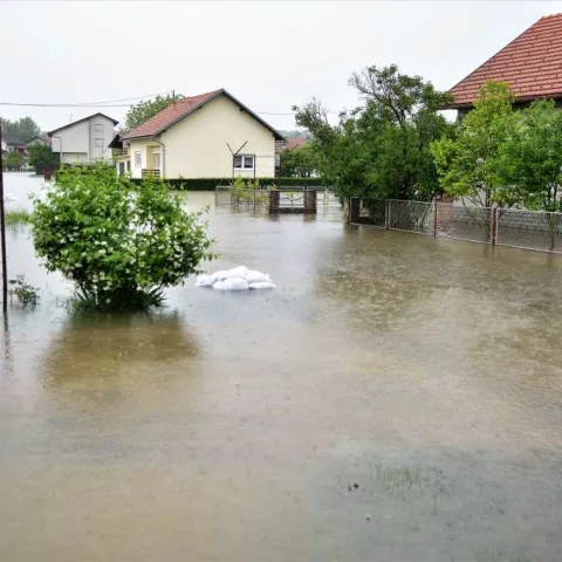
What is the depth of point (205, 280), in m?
11.078
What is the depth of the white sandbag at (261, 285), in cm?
1095.3
